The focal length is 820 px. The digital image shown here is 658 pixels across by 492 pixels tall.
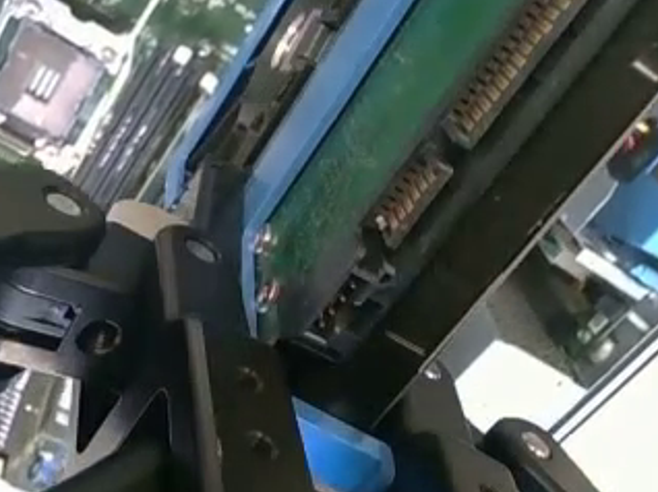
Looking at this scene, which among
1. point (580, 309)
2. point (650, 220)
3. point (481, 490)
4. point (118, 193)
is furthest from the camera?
point (118, 193)

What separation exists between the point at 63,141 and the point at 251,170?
0.370m

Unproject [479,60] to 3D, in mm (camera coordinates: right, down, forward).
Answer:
(18, -23, 104)

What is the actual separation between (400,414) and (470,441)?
0.010 metres

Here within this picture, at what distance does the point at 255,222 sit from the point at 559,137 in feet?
0.169

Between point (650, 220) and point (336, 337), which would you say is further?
point (650, 220)

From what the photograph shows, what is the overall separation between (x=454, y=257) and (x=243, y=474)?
4.5 centimetres

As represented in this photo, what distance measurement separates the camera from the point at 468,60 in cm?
10.5

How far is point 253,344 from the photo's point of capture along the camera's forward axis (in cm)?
9.8

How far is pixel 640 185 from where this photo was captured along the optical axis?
1.364 feet

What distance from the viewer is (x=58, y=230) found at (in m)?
0.102

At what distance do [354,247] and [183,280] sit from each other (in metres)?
0.023

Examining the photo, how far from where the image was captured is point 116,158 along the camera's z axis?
0.494 m

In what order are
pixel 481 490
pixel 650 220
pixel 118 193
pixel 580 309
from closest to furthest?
pixel 481 490 < pixel 650 220 < pixel 580 309 < pixel 118 193

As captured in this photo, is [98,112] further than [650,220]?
Yes

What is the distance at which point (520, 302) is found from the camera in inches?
18.50

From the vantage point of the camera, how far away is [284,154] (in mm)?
137

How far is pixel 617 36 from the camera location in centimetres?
9.8

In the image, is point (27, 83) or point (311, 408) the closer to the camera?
point (311, 408)

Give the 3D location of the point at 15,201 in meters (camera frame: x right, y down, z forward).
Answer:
(-0.039, -0.006, 0.100)

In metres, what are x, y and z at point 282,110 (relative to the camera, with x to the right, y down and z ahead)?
(-0.009, -0.025, 0.150)

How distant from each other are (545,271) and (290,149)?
37.2 cm

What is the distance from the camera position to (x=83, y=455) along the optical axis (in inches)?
4.02
